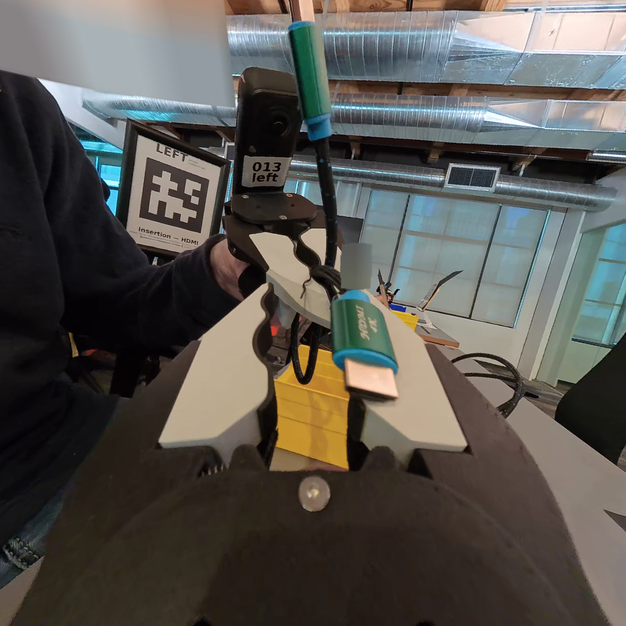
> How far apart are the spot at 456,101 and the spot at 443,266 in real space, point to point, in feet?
8.9 feet.
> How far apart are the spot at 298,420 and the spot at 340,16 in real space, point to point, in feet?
10.3 feet.
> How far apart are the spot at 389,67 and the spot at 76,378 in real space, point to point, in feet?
10.8 feet.
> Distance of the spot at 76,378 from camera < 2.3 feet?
No.
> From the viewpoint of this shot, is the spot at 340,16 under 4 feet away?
No.
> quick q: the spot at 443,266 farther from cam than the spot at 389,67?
Yes.
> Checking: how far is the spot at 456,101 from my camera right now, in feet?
8.6 feet.
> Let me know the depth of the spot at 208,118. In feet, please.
11.5 feet.
